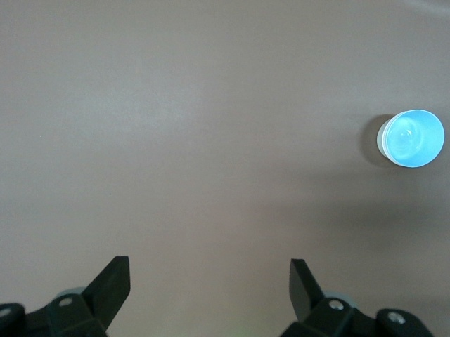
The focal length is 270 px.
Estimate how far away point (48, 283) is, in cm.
66.9
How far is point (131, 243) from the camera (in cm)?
65.3
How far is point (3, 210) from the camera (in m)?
0.65
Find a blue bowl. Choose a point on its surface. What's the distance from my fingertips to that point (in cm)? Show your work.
Where the fingertips would meet: pixel (210, 274), depth: about 16.4 cm
Blue bowl: pixel (410, 138), depth: about 59.3 cm
Forward = object depth - fingertip depth = 59.3 - 16.4 = 42.9 cm
Right of the fingertips: about 41.2 cm
Down from the fingertips: about -13.5 cm
Straight-line distance = sqrt(forward^2 + right^2 + down^2) = sqrt(42.9^2 + 41.2^2 + (-13.5)^2) = 61.0 cm
